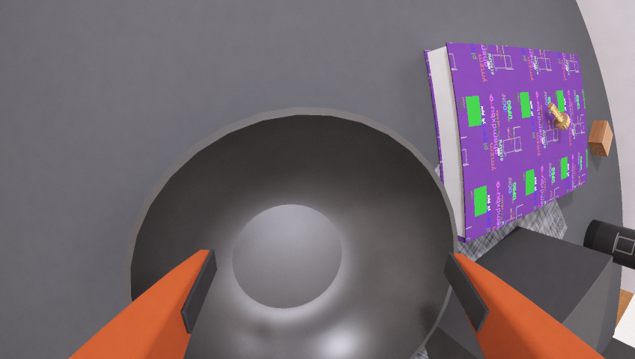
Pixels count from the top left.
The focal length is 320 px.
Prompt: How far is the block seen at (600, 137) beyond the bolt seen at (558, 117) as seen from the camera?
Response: Roughly 59mm farther from the camera.

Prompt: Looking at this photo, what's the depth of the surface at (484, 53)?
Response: I'd estimate 177mm.

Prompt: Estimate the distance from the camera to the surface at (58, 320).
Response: I'd estimate 139mm.

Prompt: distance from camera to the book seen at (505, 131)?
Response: Maybe 190mm.

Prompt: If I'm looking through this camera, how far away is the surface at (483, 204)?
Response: The camera is 190mm from the surface at (483, 204).

